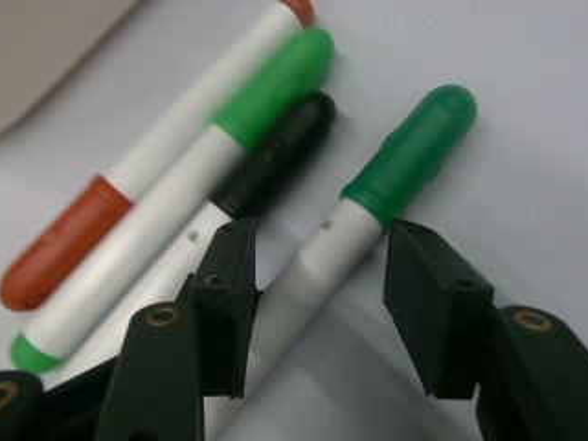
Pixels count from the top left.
The camera's distance to the dark-green marker near <362, 210> comes out to 11 cm.
The real-world distance between the dark-green marker near <362, 210> and the surface at <408, 416> is approximately 5 cm.
Between the surface at <408, 416> and the surface at <344, 101>, the one that comes first in depth is the surface at <408, 416>.
